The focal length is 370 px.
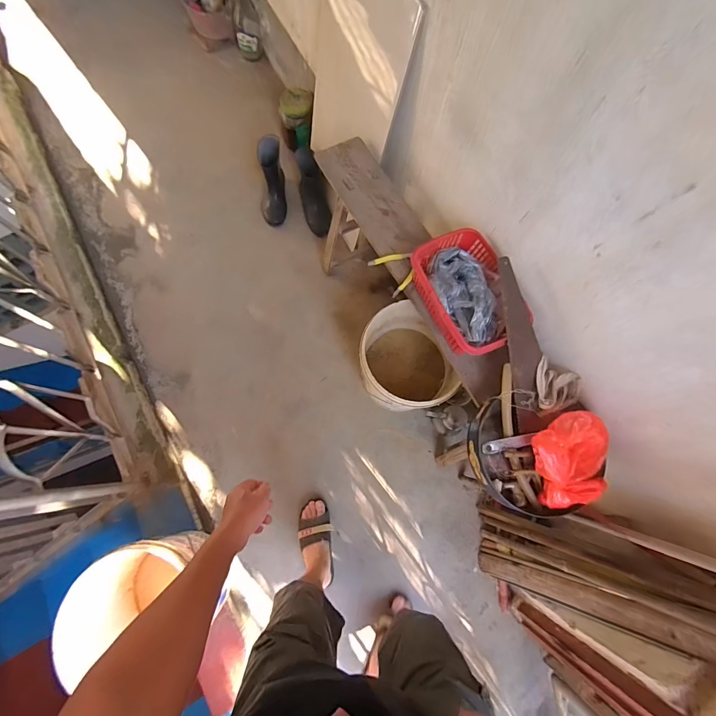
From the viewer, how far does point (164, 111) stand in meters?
1.605

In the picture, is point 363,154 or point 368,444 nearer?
point 363,154

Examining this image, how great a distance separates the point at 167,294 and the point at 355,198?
0.861 metres

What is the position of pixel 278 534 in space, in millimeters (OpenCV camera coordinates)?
(-261, 578, 1217)

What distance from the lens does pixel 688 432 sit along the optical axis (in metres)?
0.646

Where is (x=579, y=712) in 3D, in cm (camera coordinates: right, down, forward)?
(58.6, 94.2, 101.7)

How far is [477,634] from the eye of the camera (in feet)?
3.823

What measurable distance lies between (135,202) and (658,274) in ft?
5.684

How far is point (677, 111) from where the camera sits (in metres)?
0.460

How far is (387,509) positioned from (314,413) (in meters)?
0.403

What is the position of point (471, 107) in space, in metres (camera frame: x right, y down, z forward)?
(0.221, -0.490, 0.733)

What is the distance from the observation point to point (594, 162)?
22.84 inches

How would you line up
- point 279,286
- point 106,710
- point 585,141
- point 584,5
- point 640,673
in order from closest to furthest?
point 106,710, point 584,5, point 585,141, point 640,673, point 279,286

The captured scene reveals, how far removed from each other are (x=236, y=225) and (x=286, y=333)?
1.634 ft

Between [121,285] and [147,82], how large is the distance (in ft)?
3.292

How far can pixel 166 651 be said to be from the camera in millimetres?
355

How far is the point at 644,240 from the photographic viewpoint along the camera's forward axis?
567 millimetres

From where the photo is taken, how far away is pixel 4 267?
996 millimetres

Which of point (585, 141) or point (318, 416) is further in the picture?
point (318, 416)

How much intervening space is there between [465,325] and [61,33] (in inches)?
92.97

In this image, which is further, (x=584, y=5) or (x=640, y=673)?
(x=640, y=673)

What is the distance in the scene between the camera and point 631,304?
0.637 meters

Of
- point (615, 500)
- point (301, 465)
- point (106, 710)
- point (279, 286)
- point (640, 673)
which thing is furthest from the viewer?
point (279, 286)
